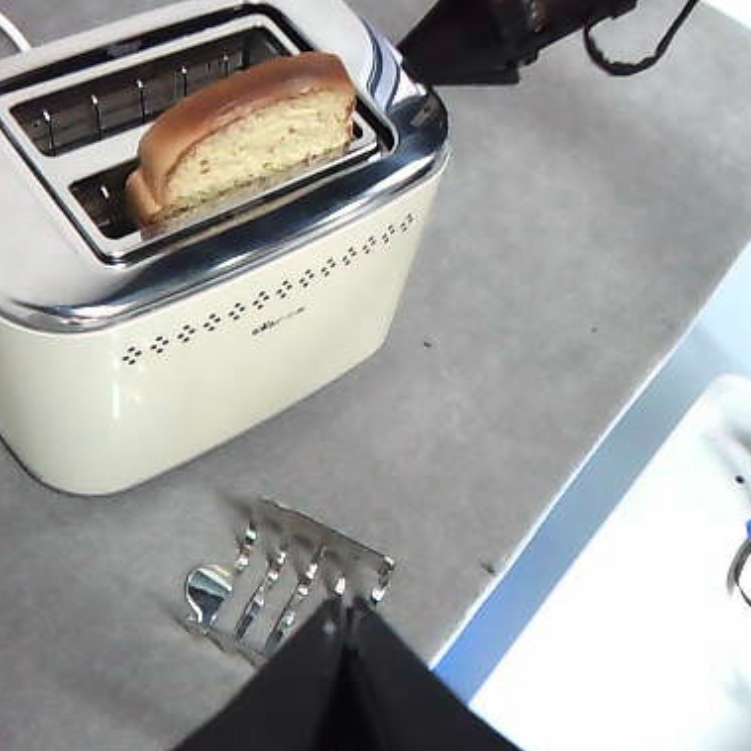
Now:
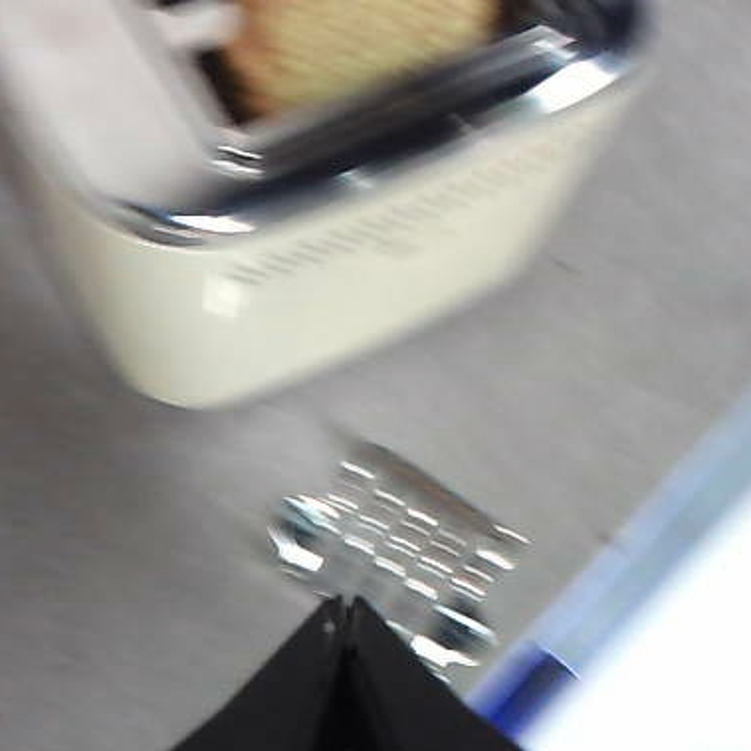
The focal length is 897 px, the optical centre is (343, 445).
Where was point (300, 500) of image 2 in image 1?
[206, 568]
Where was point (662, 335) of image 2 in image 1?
[516, 392]
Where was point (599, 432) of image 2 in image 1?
[471, 480]
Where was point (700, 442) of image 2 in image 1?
[560, 479]
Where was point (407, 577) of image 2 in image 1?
hidden
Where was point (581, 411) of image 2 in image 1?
[454, 463]
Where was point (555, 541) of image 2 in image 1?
[445, 578]
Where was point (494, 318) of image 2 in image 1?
[368, 392]
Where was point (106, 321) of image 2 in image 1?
[15, 420]
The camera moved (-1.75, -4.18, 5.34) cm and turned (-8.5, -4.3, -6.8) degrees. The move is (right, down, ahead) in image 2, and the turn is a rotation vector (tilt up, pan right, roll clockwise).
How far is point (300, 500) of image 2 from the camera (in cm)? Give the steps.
Same point in image 1: (206, 568)
Lens distortion: small
With the camera's turn undone = (206, 568) rotated by (8.5, 4.3, 6.8) degrees = (270, 421)
Parallax in y = 421 - 500 = -79 px
Pixels from centre = 421 - 445 = -24 px
Depth = (focal length * move down - pixels from centre * move ahead) / parallax = (897 * (-4.18) - (-24) * 5.34) / (-79) = (-3749.46 - (-128.16)) / (-79) = -3621.3 / (-79) = 45.8 cm
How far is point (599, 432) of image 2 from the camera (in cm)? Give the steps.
Same point in image 1: (471, 480)
Lens distortion: small
With the camera's turn undone = (471, 480) rotated by (8.5, 4.3, 6.8) degrees = (544, 366)
Parallax in y = 366 - 432 = -66 px
Pixels from centre = 366 - 445 = -79 px
Depth = (focal length * move down - pixels from centre * move ahead) / parallax = (897 * (-4.18) - (-79) * 5.34) / (-66) = (-3749.46 - (-421.86)) / (-66) = -3327.6 / (-66) = 50.4 cm
